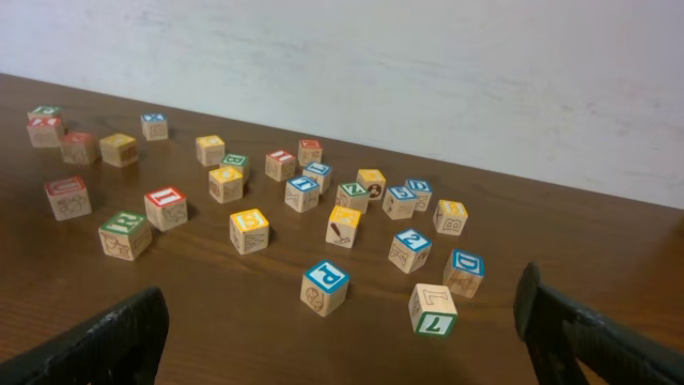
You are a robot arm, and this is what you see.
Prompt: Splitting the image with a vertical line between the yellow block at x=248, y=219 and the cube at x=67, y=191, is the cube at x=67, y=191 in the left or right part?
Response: left

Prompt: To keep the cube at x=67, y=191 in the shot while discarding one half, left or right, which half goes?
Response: right

